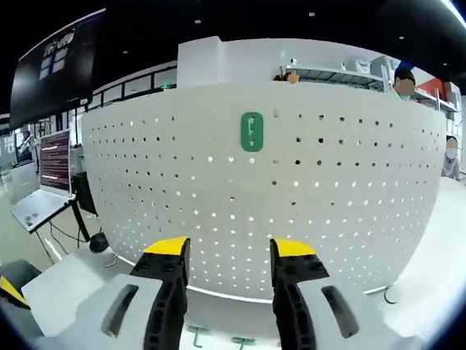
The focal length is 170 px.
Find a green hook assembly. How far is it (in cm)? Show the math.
Pixel: (252, 132)
Edge pixels: (251, 111), (251, 151)
Span in pixels = 151 - 111 = 40 px
Real span: about 4.4 cm
Depth = focal length * real span / span in pixels = 170 * 4.4 / 40 = 18.7 cm
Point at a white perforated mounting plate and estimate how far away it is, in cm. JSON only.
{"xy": [348, 195], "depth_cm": 17.1}
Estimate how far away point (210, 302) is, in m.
0.246
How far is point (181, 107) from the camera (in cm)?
20.5
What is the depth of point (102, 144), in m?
0.263
